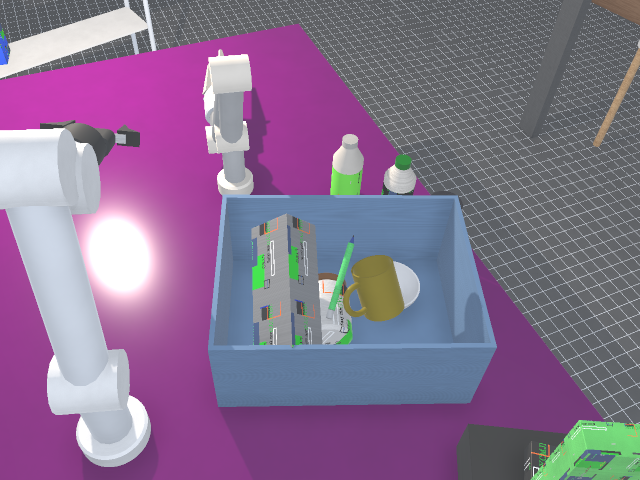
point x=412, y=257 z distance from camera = 116.8cm
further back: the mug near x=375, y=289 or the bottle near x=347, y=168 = the bottle
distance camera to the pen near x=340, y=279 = 98.7cm
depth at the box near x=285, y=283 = 88.5cm
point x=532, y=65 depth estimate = 283.6cm
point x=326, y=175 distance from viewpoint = 132.5cm
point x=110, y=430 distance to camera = 85.7cm
